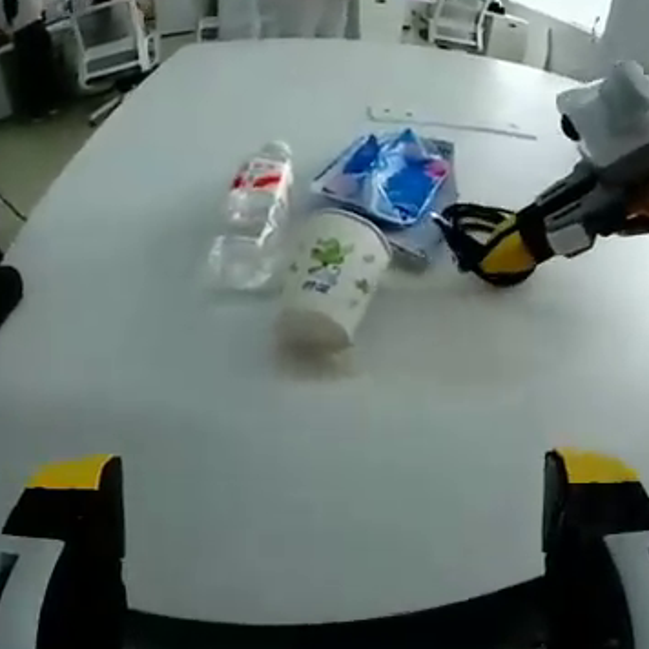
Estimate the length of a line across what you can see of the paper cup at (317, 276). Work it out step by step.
Real size ≈ 5.8 cm
Edge pixels: (288, 263), (369, 301)
Size in pixels = √((369 − 288)² + (301 − 263)²) = 89 px
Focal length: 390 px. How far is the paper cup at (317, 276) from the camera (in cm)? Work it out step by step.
Distance from the camera = focal length × real size / size in pixels = 390 × 5.8 / 89 = 25.4 cm
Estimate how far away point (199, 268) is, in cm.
31.4
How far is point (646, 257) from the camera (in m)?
0.372
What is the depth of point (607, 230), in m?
0.221
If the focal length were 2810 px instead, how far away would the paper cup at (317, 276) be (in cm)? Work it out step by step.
Distance from the camera = focal length × real size / size in pixels = 2810 × 5.8 / 89 = 183.1 cm
